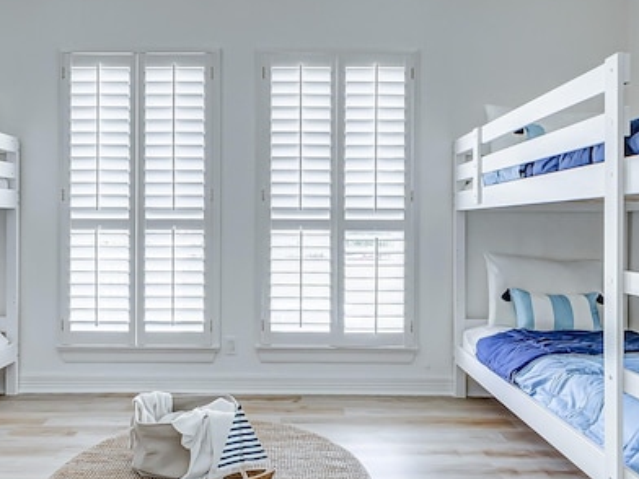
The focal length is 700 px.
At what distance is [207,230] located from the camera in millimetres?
3861

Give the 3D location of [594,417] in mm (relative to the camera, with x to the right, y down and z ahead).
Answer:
(841, 549, 2244)

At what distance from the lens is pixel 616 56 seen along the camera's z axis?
6.85 feet

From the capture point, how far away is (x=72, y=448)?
9.54 ft

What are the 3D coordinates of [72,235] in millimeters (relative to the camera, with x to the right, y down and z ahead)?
(-1393, -23, 3820)

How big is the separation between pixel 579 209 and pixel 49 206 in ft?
9.68

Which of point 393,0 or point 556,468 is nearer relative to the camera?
point 556,468

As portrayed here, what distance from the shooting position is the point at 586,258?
4067mm

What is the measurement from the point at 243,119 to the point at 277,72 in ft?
1.07

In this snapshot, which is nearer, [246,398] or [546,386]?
[546,386]

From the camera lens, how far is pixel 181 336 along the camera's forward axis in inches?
152

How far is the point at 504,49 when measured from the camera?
13.1ft

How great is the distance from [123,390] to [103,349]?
0.83 ft

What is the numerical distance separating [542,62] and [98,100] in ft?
8.20

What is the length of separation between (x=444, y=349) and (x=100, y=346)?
1.93m

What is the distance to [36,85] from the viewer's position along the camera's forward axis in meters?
3.80

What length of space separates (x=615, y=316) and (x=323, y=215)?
2.01 metres

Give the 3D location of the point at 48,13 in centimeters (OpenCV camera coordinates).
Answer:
(-154, -128, 381)

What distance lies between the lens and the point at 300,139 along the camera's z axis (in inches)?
152

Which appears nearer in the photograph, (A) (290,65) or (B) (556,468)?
(B) (556,468)

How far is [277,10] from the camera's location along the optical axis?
3.89m
